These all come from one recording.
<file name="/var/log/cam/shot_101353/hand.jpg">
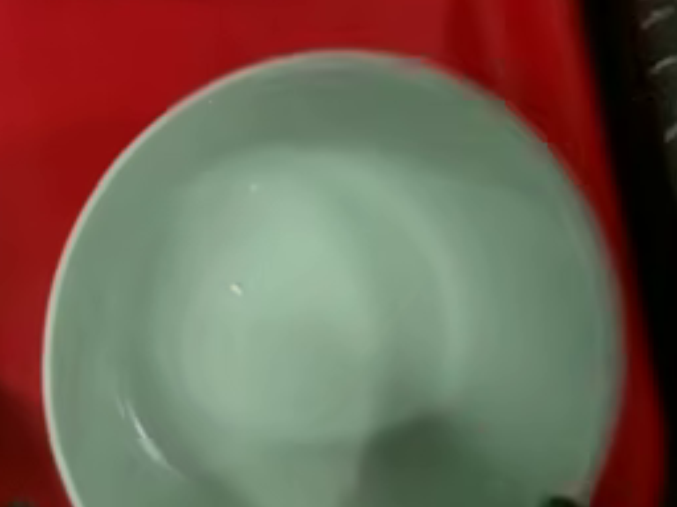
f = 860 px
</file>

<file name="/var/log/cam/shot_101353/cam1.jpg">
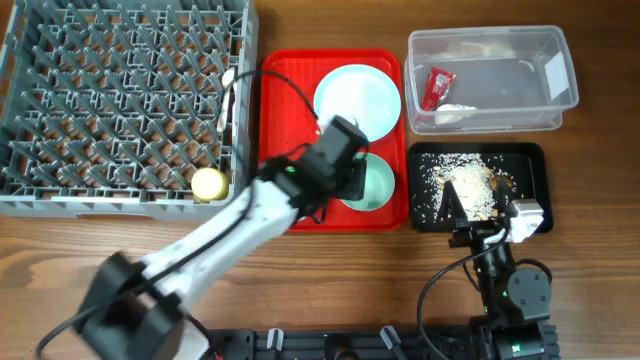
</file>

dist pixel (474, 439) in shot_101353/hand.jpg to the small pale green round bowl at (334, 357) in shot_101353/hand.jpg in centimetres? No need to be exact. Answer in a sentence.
The distance separating pixel (474, 439) in shot_101353/hand.jpg and the small pale green round bowl at (334, 357) in shot_101353/hand.jpg is roughly 4 cm.
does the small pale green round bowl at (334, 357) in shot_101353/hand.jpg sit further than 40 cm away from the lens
No
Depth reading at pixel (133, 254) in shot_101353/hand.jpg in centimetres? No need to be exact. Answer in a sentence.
By my estimate, pixel (133, 254) in shot_101353/hand.jpg is 18 cm from the camera.
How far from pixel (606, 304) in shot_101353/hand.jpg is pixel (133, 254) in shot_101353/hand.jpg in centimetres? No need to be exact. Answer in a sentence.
Pixel (133, 254) in shot_101353/hand.jpg and pixel (606, 304) in shot_101353/hand.jpg sit about 11 cm from each other.
